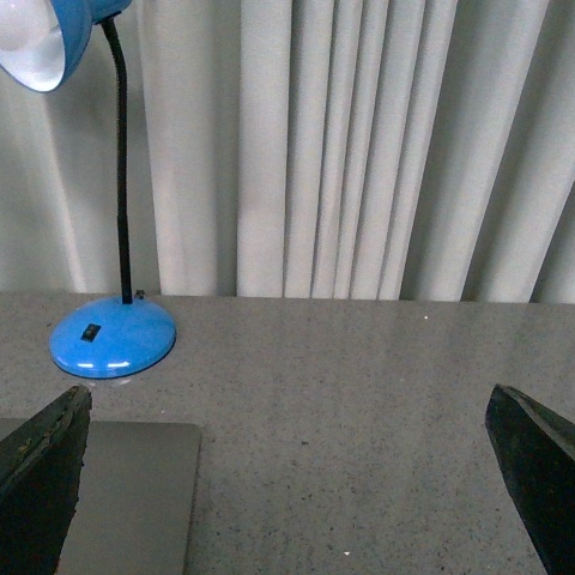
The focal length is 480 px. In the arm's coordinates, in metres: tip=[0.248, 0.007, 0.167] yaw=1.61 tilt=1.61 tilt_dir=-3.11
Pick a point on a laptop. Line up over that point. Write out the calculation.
Laptop: pixel (139, 485)
Spot straight below the gripper: below the picture
Gap right in the picture ≈ -0.092 m
Gap up in the picture ≈ 0.180 m
Picture right, in the arm's axes = (cos(yaw), sin(yaw)) = (cos(1.61), sin(1.61)) = (-0.039, 0.999)
Picture up, in the arm's axes = (-sin(yaw), cos(yaw)) = (-0.999, -0.039)
Move = gap right * picture right + gap up * picture up = -0.092 * (-0.039, 0.999) + 0.180 * (-0.999, -0.039) = (-0.176, -0.099) m
New position = tip + move = (0.248, 0.007) + (-0.176, -0.099) = (0.072, -0.092) m
Length of the move = sqrt((-0.176)^2 + (-0.099)^2) = 0.202 m
Lined up before the move (within 0.02 m)? 0.202 >= 0.02, so no
